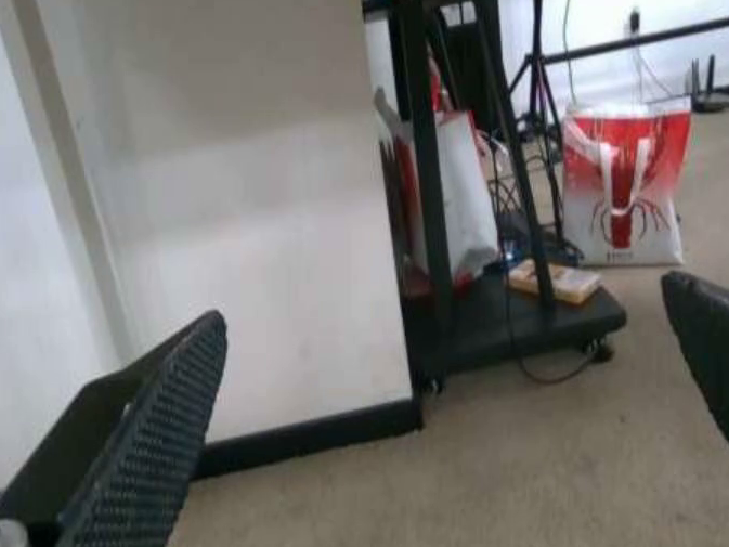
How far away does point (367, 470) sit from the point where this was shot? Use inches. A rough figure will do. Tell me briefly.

Along the camera's viewing axis, point (367, 470) is 35 inches out.

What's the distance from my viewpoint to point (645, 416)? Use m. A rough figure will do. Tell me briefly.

The distance from the camera to point (645, 416) is 0.84 meters.

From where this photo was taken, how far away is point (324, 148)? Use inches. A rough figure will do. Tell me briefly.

Point (324, 148) has a depth from the camera of 33 inches.

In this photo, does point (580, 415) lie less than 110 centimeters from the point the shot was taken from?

yes

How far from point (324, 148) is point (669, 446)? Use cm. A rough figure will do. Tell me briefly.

The distance from point (669, 446) to point (324, 148) is 63 centimeters.

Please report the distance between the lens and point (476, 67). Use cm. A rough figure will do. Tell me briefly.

The distance between the lens and point (476, 67) is 262 centimeters.

